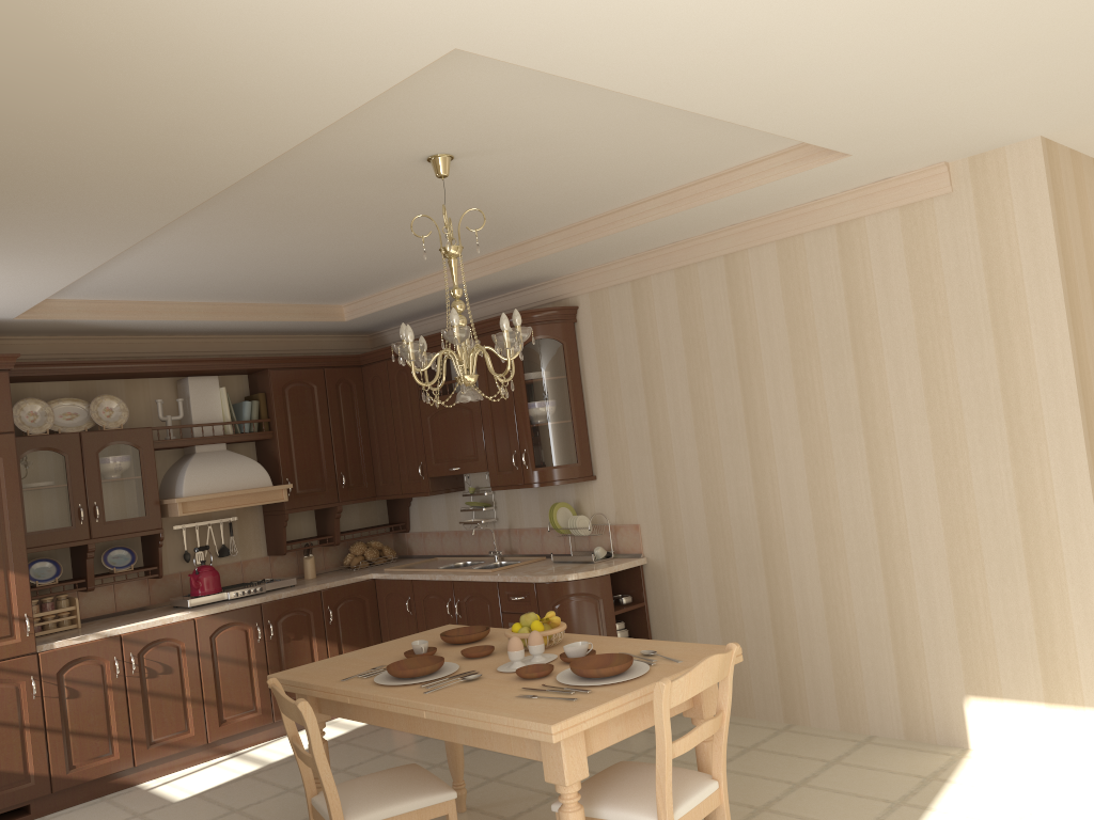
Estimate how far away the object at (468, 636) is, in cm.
382.7
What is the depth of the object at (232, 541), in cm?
611.6
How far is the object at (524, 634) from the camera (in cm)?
356.0
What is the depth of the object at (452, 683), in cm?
311.3
